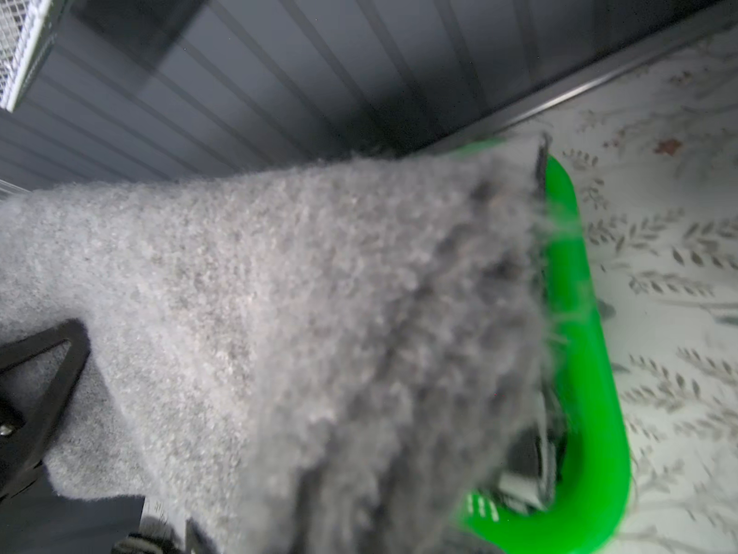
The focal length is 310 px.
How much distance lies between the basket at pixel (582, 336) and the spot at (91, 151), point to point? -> 61.0 cm
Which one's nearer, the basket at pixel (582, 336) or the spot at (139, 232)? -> the spot at (139, 232)
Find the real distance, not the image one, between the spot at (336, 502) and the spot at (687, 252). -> 30.8 cm
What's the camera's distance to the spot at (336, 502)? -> 9.0 cm
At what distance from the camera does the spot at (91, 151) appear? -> 41.0 cm
